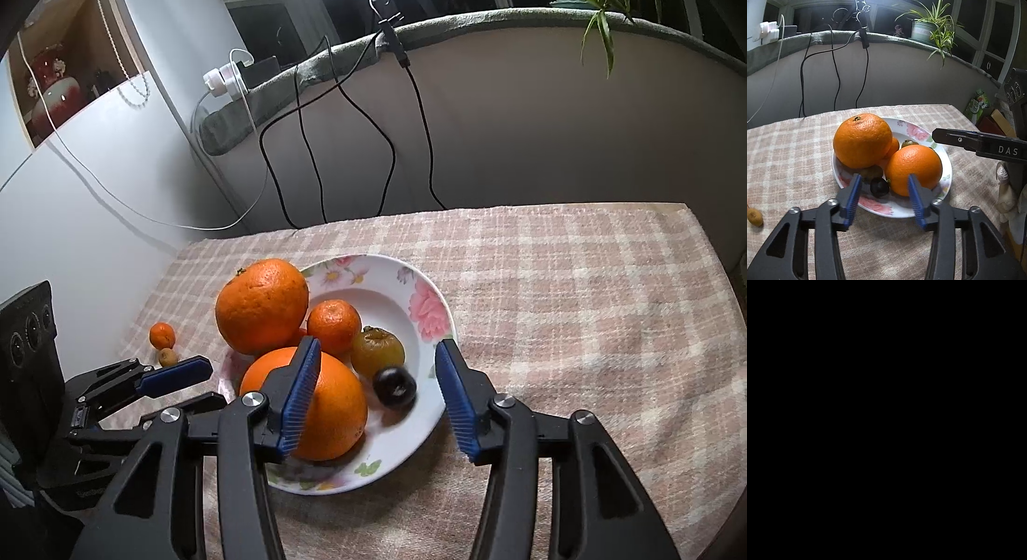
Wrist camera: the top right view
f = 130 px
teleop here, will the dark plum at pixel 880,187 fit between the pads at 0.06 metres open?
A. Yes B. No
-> A
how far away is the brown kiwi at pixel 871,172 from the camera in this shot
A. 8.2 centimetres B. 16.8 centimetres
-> B
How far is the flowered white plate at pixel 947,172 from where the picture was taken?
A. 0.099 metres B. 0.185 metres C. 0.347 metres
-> B
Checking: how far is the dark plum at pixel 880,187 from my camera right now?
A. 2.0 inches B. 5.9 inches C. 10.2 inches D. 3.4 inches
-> B
